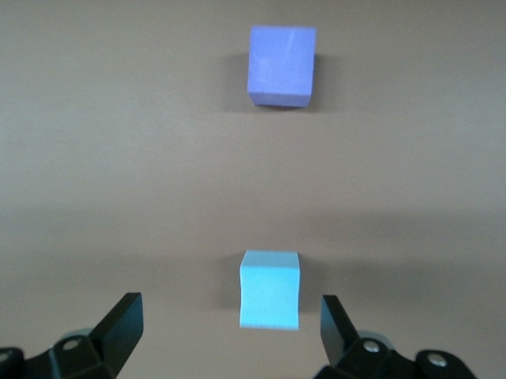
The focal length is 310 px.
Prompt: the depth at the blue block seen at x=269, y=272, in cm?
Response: 29.9cm

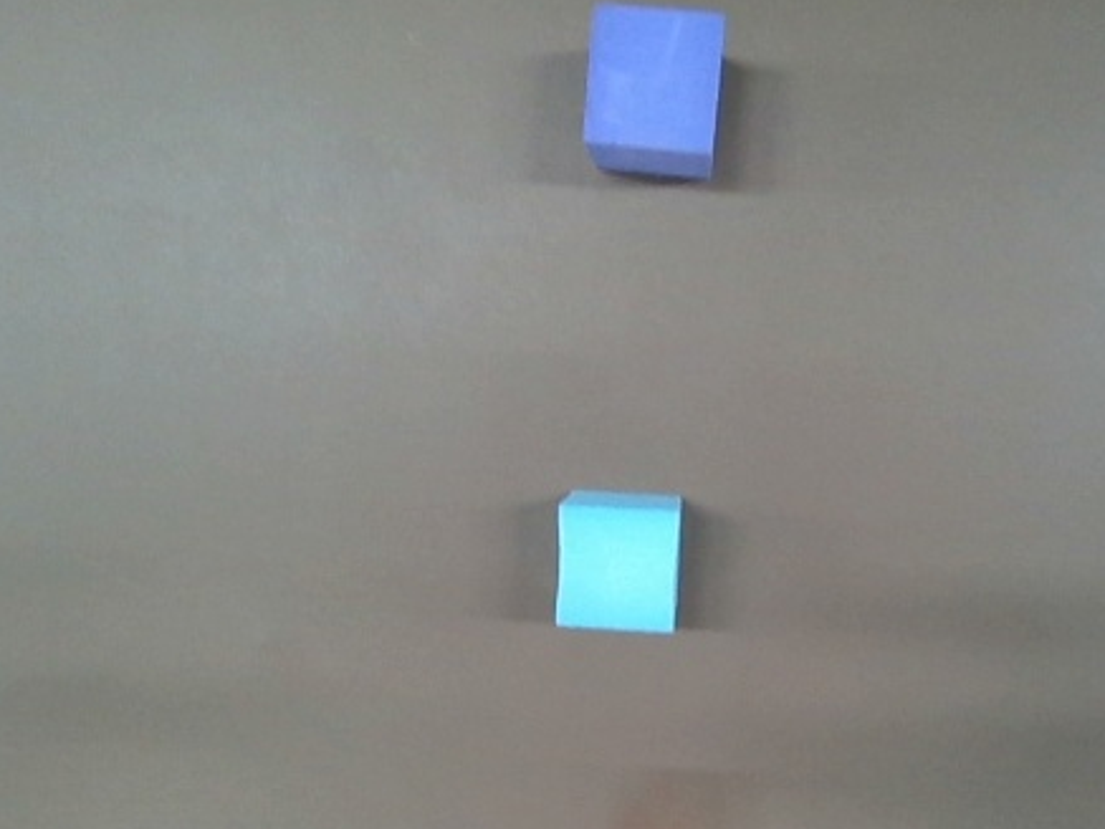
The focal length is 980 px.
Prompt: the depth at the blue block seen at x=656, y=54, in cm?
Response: 43.9cm

